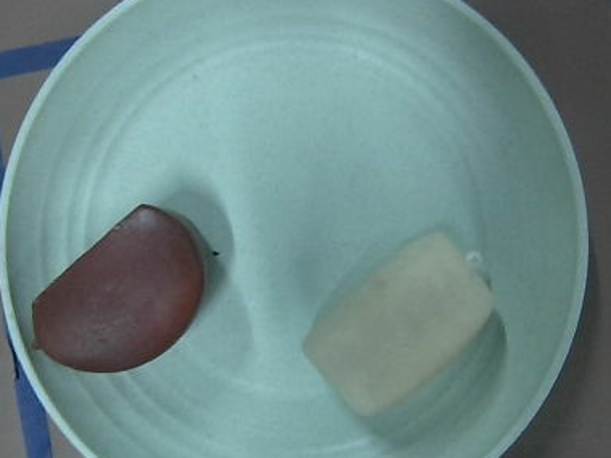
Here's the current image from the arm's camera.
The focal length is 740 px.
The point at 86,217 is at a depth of 0.28 meters.
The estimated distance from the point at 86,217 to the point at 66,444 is 0.09 meters.
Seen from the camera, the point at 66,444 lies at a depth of 0.28 meters.
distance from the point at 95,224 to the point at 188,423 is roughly 0.08 meters
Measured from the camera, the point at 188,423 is 0.27 meters away.
